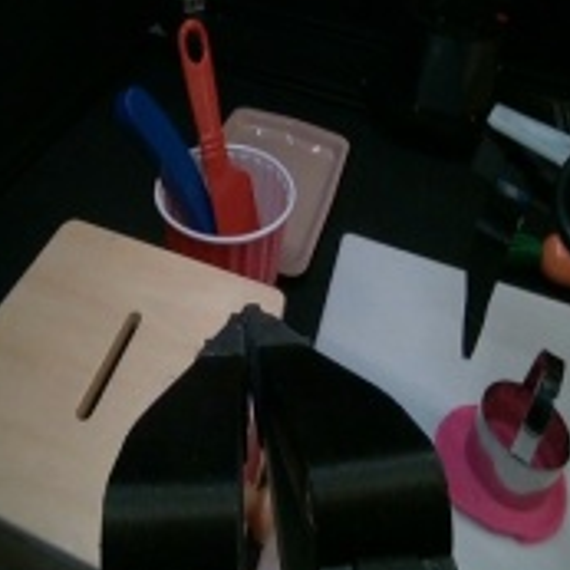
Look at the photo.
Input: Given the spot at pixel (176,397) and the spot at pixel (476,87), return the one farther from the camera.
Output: the spot at pixel (476,87)
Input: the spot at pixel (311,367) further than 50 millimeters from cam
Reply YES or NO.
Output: YES
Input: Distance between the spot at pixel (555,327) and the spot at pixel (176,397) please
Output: 458 millimeters
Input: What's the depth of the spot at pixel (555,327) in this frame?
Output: 475 millimeters
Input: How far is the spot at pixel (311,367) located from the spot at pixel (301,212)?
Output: 445 millimeters
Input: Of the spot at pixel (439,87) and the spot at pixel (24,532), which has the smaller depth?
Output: the spot at pixel (24,532)
